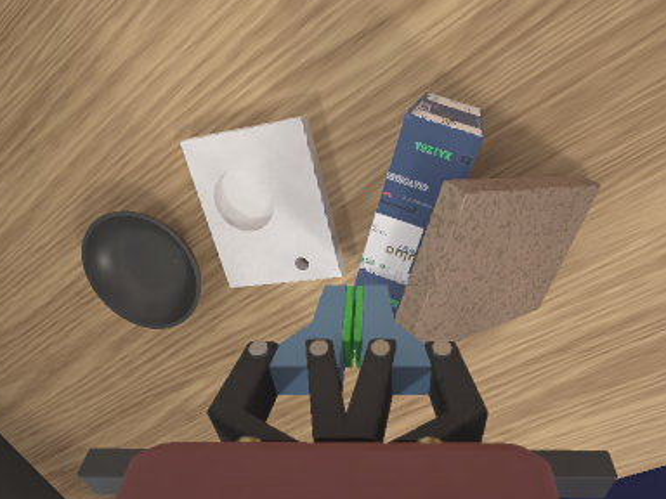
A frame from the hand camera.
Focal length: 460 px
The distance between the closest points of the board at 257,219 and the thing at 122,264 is 14 millimeters.
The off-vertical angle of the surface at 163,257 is 90 deg.
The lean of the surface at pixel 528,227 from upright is 38 deg.
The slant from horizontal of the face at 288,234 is 0 deg.
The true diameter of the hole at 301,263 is 9 millimeters.
